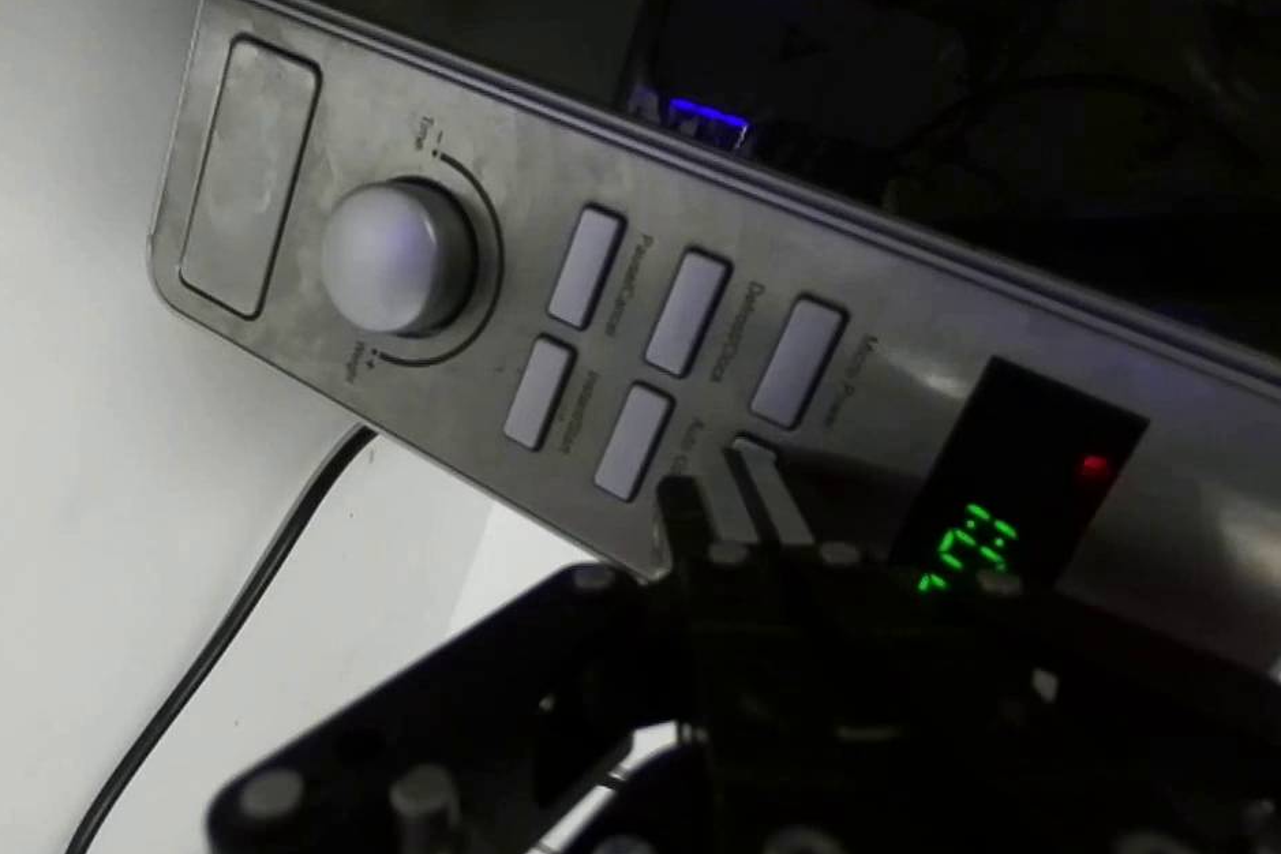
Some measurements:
Operator: Can you measure the display located at (1042, 441) to the wide rectangular button located at (643, 420)?
Robot: 6.6 centimetres.
Operator: Depth-wise, which is further back, the display located at (1042, 441) or the round knob?
Robot: The round knob.
Operator: I'm wondering whether the round knob is less wide than 7 centimetres. Answer yes or no.
Robot: Yes.
